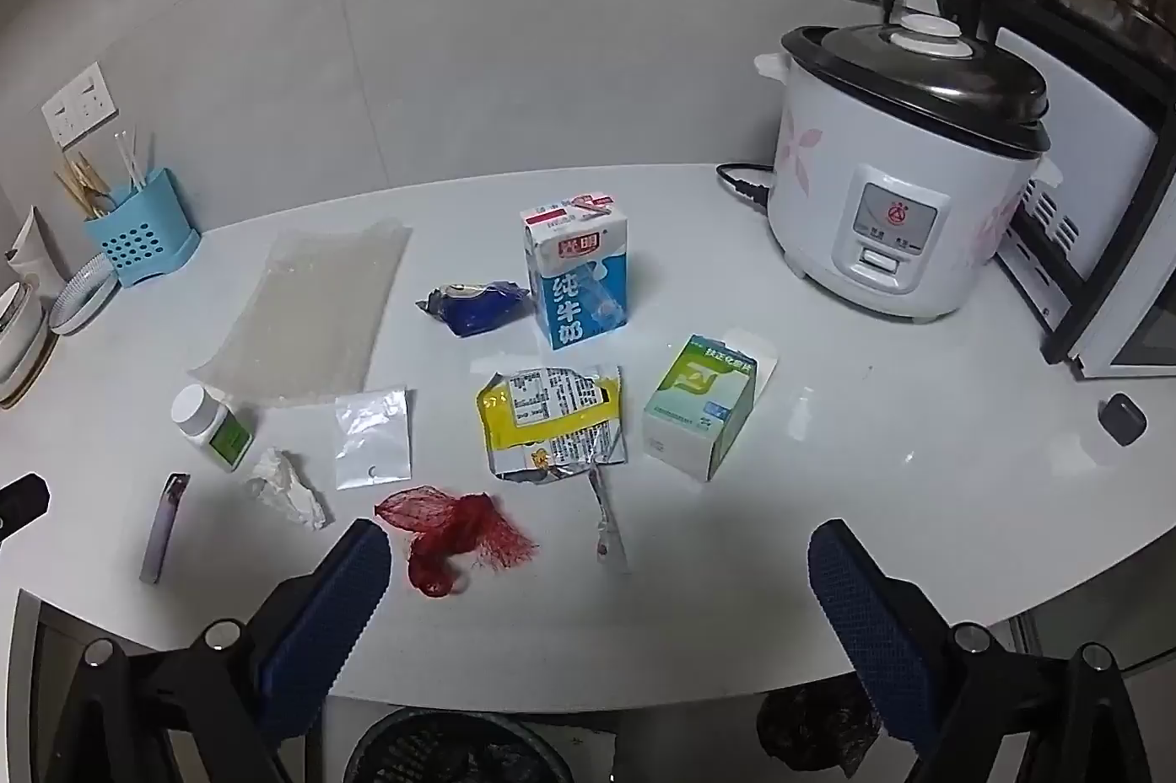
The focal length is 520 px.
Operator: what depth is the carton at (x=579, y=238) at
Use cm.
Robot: 33.3
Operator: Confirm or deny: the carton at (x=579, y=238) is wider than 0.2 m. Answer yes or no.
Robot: no
